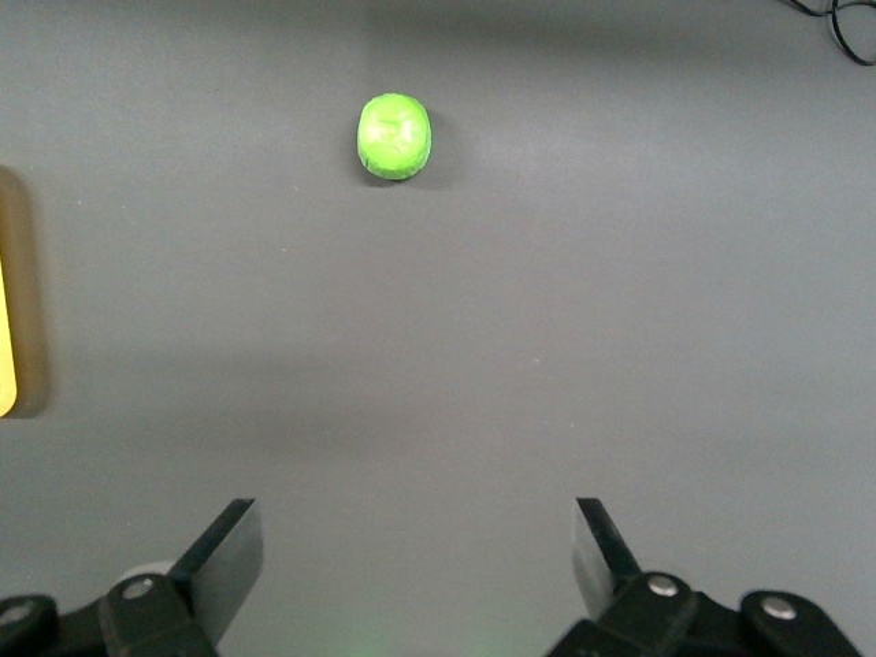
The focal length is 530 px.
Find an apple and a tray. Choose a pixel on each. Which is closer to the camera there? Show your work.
Apple: pixel (394, 136), depth ≈ 46.0 cm
Tray: pixel (4, 344), depth ≈ 54.1 cm
Comparison: 46.0 < 54.1
Answer: apple
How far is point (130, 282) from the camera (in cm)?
54.4
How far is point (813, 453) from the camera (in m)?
0.615
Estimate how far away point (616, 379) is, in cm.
58.5
